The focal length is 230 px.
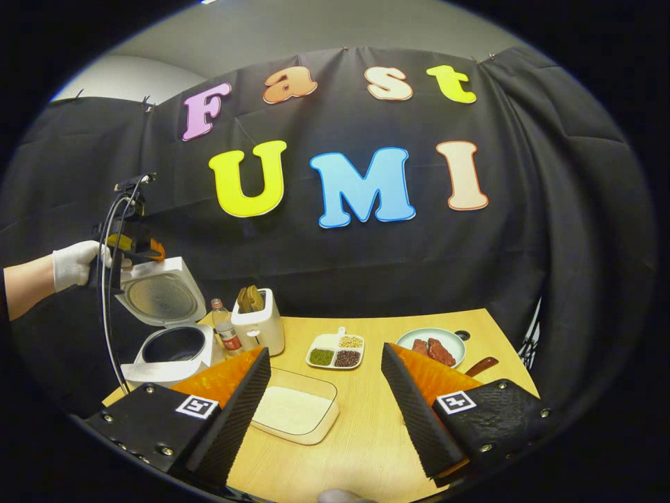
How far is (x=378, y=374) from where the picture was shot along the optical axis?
478 mm

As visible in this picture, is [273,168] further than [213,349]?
Yes

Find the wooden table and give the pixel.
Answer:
(364, 447)

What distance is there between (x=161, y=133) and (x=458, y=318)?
152.7 cm

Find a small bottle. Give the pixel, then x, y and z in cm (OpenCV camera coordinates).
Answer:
(222, 333), at (-32.0, 26.8, 55.0)

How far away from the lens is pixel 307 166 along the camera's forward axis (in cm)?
74.0

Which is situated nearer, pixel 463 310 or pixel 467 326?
pixel 467 326

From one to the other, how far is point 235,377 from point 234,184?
0.83 meters

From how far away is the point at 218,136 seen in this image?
2.350ft

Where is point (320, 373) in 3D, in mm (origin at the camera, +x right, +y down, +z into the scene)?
(-33, 359, 506)

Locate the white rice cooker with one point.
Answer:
[172,349]

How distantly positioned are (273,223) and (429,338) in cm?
68.3

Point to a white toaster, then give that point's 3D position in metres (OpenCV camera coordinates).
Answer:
[257, 325], at (-0.203, 0.222, 0.543)

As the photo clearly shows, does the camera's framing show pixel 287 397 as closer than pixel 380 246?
Yes

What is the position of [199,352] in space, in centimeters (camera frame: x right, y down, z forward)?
(-30.3, 25.9, 39.4)

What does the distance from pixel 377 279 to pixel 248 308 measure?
459 mm

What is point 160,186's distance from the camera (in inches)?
29.97

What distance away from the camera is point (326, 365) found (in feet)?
1.71

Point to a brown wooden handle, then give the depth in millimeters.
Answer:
(481, 365), 269 millimeters

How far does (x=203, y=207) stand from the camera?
2.579ft

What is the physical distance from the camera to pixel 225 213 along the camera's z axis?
79.3 cm

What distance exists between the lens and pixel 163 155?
719mm
